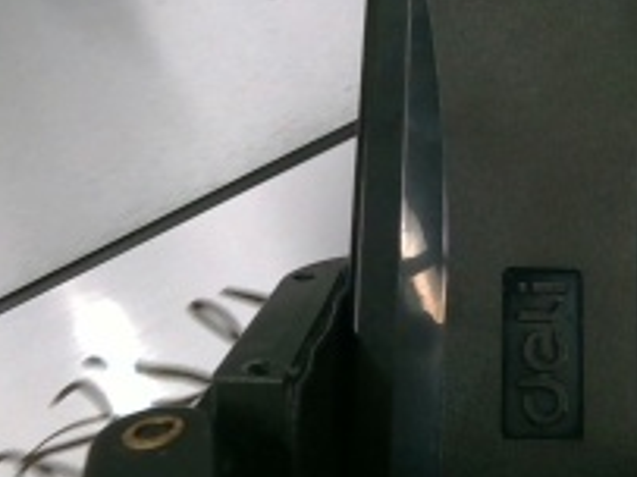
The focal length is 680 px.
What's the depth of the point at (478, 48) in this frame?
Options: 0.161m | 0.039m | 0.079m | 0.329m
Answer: 0.079m
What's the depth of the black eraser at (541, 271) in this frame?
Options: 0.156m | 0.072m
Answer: 0.072m
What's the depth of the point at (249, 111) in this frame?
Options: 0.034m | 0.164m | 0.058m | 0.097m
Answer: 0.164m
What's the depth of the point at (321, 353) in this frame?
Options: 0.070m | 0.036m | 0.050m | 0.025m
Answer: 0.070m
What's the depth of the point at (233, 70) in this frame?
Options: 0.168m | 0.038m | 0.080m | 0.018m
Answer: 0.168m
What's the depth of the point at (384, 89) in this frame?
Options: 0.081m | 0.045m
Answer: 0.081m
